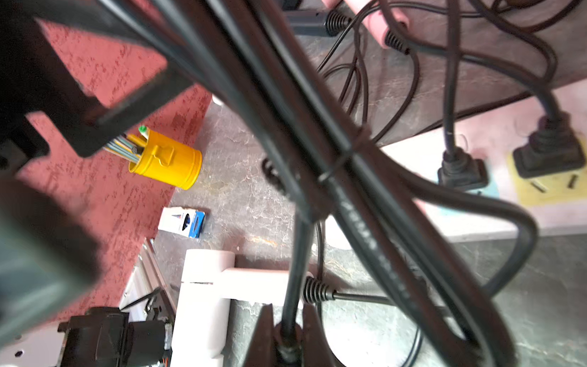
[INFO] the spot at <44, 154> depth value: 11.0cm
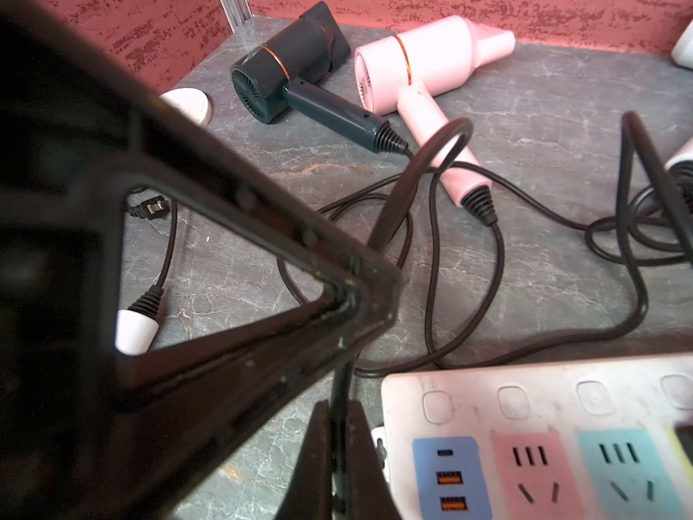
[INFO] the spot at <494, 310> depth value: 22.0cm
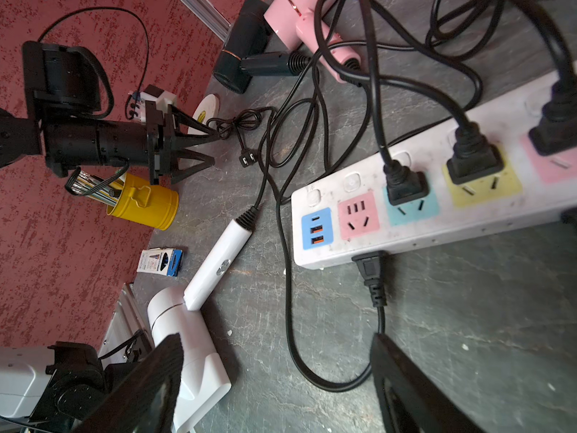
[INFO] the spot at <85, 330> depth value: 59.9cm
